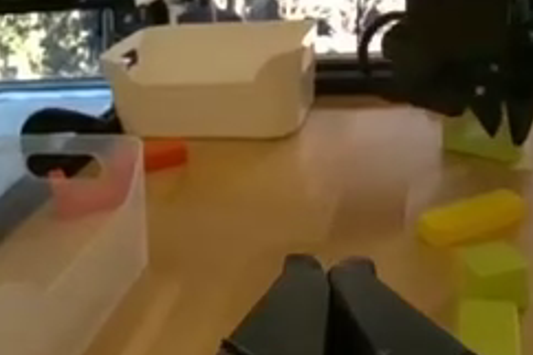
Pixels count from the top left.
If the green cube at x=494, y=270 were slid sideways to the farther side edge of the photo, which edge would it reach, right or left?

Left.

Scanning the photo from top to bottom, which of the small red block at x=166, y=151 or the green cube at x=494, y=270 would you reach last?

The green cube.

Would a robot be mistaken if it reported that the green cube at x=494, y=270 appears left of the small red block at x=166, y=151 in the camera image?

Yes.

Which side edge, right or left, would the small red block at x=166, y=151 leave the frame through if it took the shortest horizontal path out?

Left.

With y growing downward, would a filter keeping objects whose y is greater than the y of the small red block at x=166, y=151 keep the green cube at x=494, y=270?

Yes.

